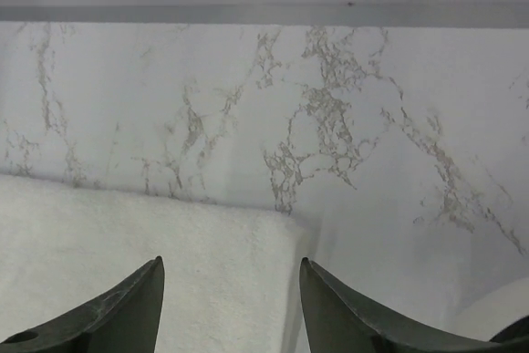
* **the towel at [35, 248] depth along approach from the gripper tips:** 10.5 cm.
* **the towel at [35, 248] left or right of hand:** Left.
